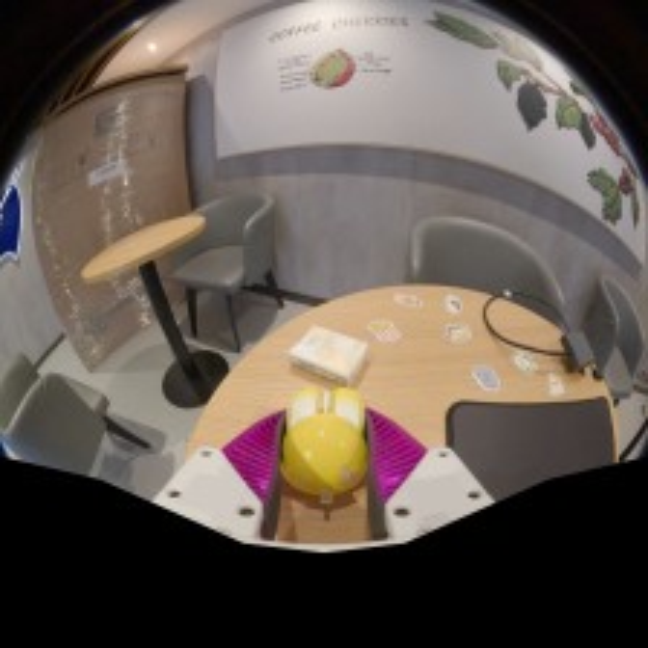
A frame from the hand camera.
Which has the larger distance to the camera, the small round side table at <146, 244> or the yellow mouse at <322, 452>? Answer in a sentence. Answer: The more distant is the small round side table.
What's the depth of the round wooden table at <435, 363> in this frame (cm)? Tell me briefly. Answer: Roughly 24.9 cm from the viewpoint.
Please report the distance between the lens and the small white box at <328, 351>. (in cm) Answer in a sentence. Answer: It's roughly 24.1 cm from the lens.
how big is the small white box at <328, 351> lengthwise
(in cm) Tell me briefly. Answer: 7.1 cm, roughly.
